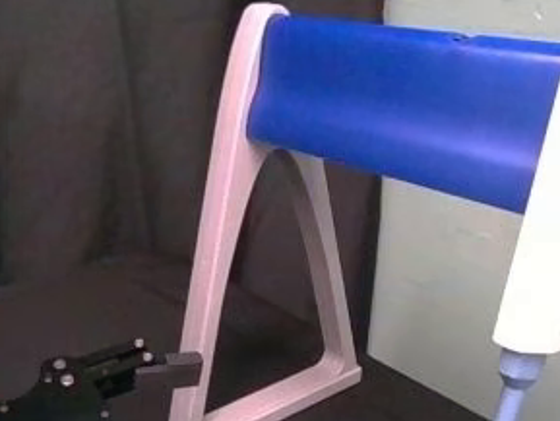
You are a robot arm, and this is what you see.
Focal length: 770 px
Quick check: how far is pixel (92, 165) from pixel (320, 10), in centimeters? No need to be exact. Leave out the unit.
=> 30
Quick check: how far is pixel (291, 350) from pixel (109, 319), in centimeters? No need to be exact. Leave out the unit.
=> 18
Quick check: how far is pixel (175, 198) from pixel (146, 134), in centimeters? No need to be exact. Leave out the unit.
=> 8
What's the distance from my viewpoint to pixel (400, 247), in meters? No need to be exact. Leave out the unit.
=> 1.00
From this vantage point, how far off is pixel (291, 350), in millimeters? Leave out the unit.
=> 633
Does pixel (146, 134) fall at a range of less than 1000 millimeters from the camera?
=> yep
